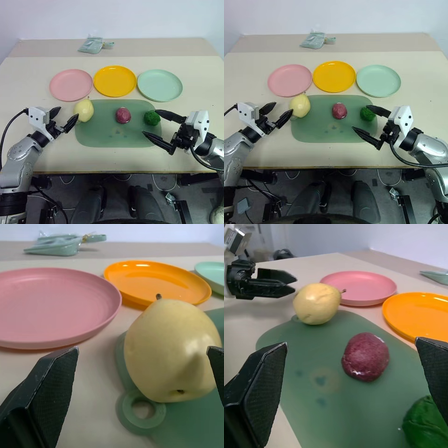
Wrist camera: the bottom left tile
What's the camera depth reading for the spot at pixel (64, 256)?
0.463 m
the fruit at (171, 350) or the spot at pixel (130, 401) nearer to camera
The fruit at (171, 350)
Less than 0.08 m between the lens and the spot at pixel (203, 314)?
No
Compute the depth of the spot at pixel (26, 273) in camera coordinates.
0.296 m
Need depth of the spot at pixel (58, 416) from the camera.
0.076 m
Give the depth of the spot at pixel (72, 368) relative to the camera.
0.095 m
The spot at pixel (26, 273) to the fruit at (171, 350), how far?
0.272 m
